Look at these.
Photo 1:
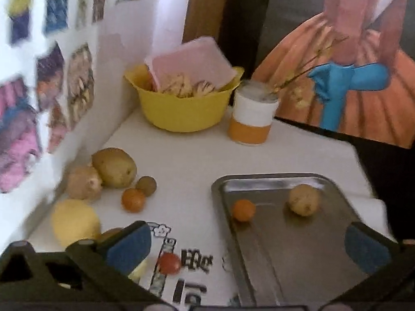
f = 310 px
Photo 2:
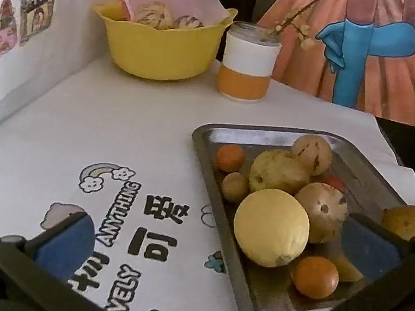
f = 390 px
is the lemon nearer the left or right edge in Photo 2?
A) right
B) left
A)

